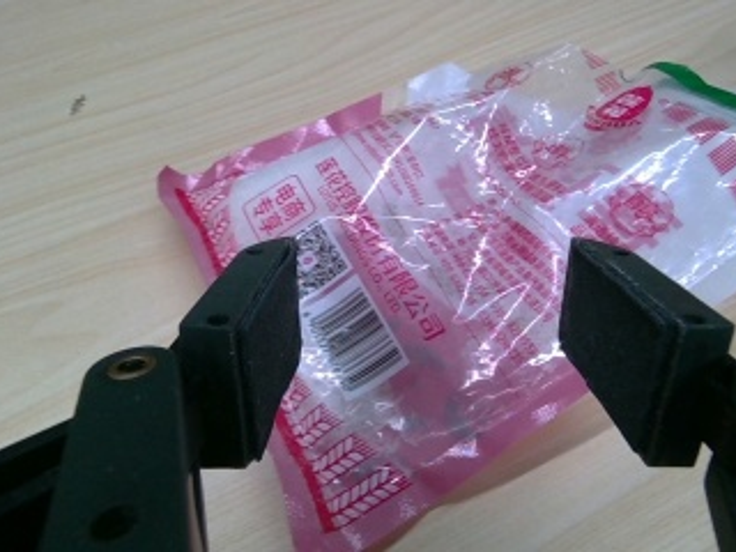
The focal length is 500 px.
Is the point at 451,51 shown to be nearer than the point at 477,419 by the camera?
No

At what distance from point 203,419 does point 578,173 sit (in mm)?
154

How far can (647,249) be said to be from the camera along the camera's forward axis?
15.9 centimetres

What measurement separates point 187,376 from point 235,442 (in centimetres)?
1.3

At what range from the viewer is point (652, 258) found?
0.158m

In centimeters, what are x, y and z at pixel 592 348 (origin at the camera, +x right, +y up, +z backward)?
(4.3, -1.4, -9.4)

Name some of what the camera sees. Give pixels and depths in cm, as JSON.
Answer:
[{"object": "bag", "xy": [488, 277], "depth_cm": 16.6}]

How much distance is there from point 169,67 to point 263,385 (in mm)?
254

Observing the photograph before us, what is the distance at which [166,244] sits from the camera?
0.212 metres

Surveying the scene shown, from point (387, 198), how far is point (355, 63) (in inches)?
4.98

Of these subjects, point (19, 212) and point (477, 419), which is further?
point (19, 212)

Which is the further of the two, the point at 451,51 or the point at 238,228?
the point at 451,51

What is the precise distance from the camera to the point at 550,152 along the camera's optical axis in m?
0.186

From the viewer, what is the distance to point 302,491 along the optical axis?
5.73 inches

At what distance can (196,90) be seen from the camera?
0.267 meters

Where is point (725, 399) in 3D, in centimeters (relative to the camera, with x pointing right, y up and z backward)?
(5.2, -1.8, -6.8)

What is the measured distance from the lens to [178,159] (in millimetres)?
240

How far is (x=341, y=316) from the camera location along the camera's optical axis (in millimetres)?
168
